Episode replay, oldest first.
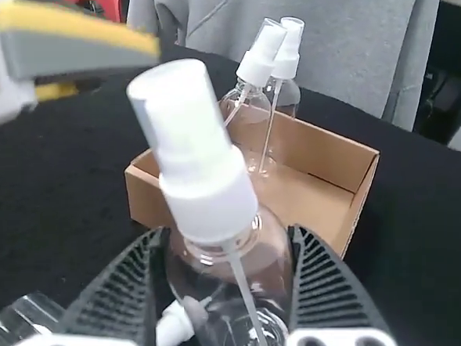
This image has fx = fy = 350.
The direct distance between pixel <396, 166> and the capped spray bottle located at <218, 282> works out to 32.5cm.
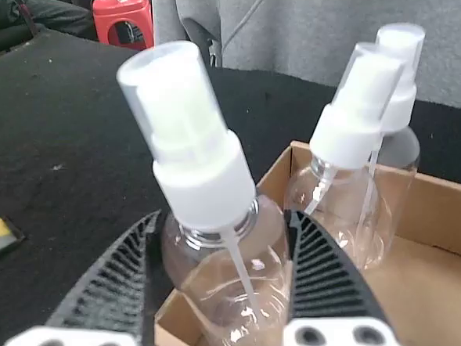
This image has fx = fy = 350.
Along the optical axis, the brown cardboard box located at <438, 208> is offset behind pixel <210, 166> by 12.1cm.
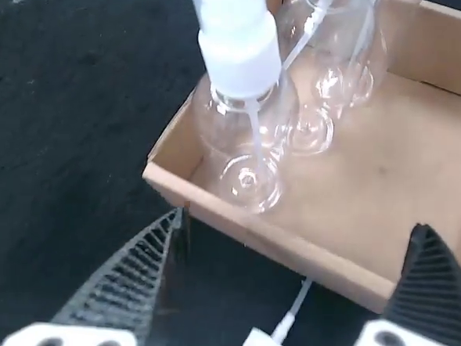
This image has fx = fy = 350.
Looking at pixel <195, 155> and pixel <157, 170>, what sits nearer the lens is pixel <157, 170>.
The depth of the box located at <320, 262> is 15.1cm.
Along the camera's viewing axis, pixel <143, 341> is 8.0cm out.
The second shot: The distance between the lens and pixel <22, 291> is 24.1cm.
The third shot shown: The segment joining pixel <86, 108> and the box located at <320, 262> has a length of 19.3cm.
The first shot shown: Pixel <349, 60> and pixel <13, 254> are 51.4cm apart.
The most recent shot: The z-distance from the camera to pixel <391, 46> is 21.6cm.
